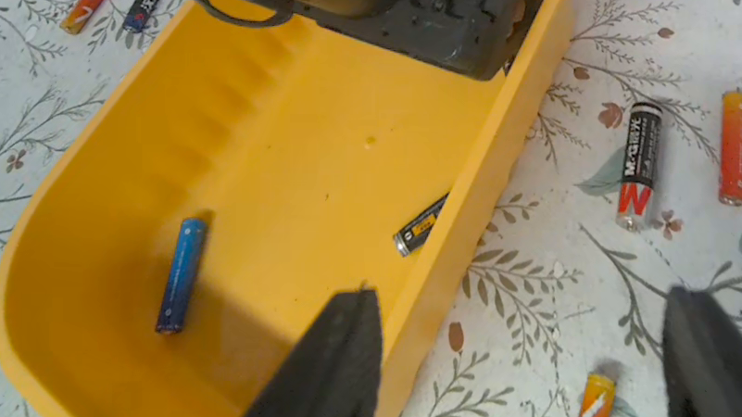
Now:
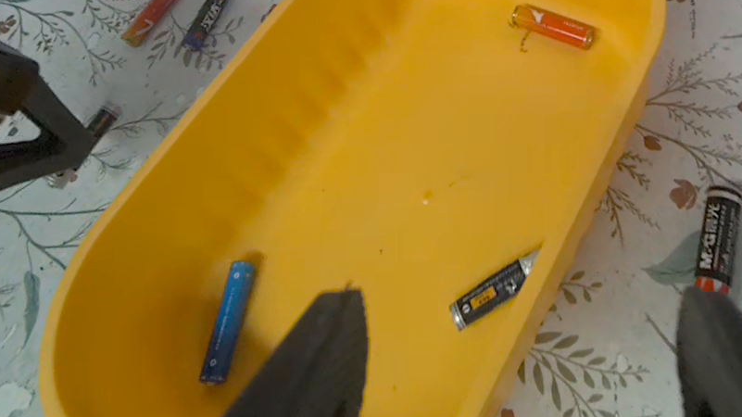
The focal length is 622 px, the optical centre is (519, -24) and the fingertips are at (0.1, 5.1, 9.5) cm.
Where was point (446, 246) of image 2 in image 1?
[388, 185]
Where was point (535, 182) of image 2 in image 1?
[473, 119]
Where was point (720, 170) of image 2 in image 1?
[643, 91]
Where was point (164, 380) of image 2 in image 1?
[121, 334]
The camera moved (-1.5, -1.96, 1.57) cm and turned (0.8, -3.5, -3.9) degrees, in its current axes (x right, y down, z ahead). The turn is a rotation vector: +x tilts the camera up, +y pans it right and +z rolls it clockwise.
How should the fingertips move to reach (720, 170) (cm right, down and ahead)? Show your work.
Same point in image 1: (643, 91)
Lens distortion: small, but non-square pixels can throw off triangulation
Estimated depth ≈ 26.6 cm
Right of the camera ≈ 8.6 cm
Down from the camera ≈ 7.7 cm
From the fingertips = (right, down, depth) - fingertips = (8.6, 7.7, 26.6) - (0.1, 5.1, 9.5) = (8.5, 2.6, 17.1) cm
Between the fingers? no
